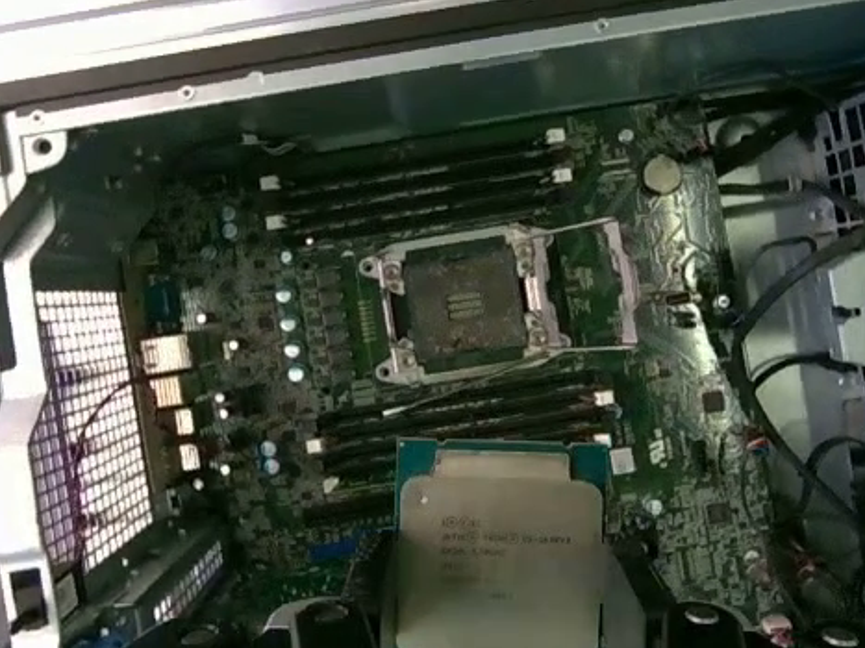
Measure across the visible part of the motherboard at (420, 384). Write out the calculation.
True size ≈ 28.7 cm
Edge pixels: (156, 404), (716, 362)
Apparent size = √((716 - 156)² + (404 - 362)²) = 562 px
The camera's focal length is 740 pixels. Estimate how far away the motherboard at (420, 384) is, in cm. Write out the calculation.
Distance = focal length · true size / apparent size = 740 · 28.7 / 562 = 37.8 cm
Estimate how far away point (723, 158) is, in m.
0.40
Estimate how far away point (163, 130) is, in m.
0.30
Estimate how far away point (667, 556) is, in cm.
38.6
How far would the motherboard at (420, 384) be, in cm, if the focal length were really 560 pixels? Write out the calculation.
Distance = focal length · true size / apparent size = 560 · 28.7 / 562 = 28.6 cm
